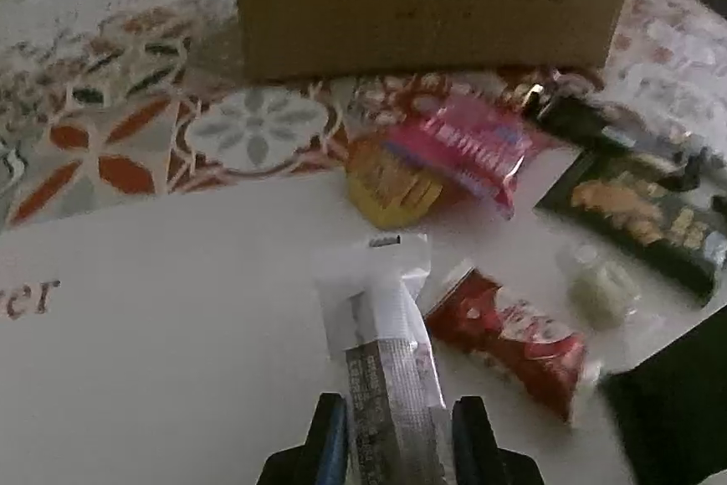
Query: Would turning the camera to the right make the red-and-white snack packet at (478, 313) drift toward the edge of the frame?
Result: no
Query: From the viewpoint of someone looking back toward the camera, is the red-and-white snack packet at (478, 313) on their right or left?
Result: left
